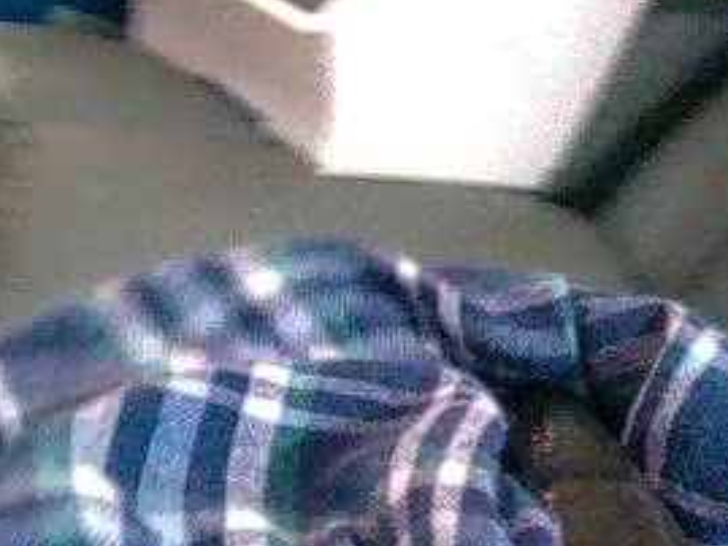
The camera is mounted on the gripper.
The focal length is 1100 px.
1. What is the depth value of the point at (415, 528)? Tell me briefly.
The distance between the lens and the point at (415, 528) is 6.9 centimeters.
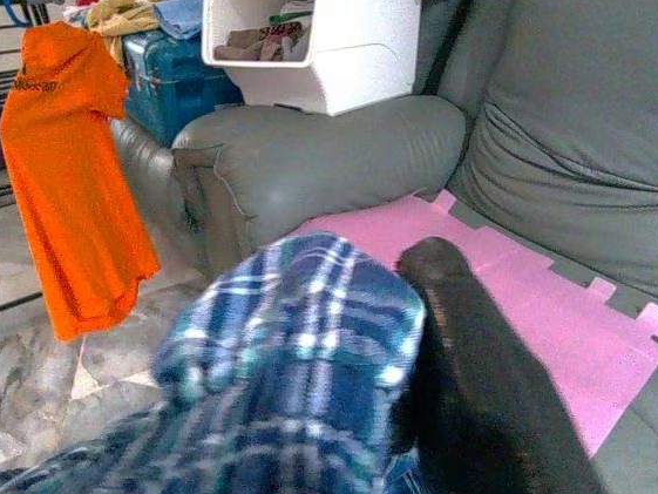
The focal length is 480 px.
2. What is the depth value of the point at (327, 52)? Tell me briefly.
The distance between the lens and the point at (327, 52) is 87.2 centimeters.
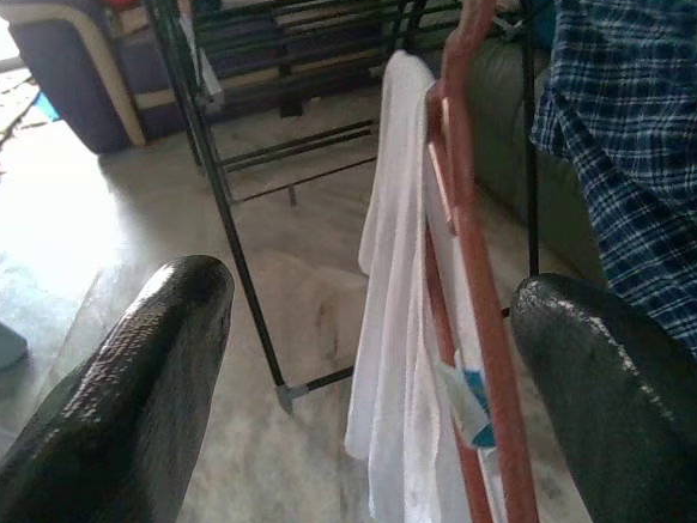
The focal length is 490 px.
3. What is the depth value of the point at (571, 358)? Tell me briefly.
The distance between the lens and the point at (571, 358) is 7.9 centimeters.
